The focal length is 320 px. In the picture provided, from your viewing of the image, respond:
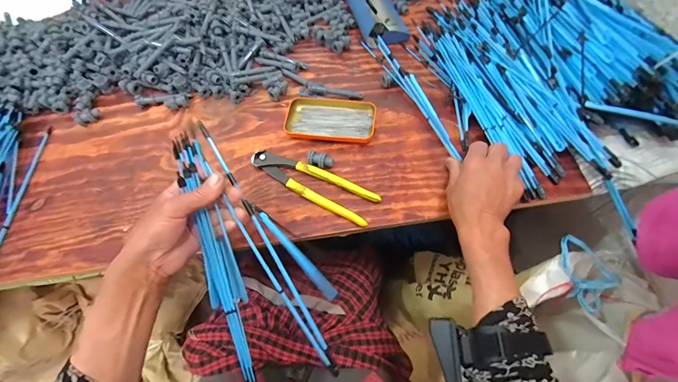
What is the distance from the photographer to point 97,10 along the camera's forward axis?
2.377 feet

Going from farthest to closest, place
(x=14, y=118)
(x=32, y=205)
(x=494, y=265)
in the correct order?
(x=14, y=118) → (x=32, y=205) → (x=494, y=265)

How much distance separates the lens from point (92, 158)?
0.545 meters

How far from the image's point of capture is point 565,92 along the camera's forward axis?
48.3cm

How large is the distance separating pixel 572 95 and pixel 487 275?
13.04 inches

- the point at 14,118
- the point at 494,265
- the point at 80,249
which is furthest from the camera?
the point at 14,118

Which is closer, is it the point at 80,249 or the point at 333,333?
the point at 80,249

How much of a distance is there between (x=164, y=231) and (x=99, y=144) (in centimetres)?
35.8

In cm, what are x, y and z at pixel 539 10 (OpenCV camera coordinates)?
(35.1, -31.5, 55.9)

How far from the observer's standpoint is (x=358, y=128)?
0.526 m

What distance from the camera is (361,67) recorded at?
611mm

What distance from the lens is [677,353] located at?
1.049 ft

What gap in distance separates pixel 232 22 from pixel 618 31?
67.2 cm

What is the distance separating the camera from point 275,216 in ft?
1.524

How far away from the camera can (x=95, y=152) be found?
0.552 meters

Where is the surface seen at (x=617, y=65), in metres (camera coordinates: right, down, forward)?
(0.423, -0.190, 0.485)

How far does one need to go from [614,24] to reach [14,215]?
1007 millimetres

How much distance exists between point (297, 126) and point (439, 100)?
0.814 ft

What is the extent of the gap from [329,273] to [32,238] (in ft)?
1.577

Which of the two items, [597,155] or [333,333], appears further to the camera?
[333,333]

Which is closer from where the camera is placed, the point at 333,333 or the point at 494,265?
the point at 494,265

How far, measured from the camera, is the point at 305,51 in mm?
640

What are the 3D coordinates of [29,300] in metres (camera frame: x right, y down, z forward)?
(-0.700, 0.247, 0.722)
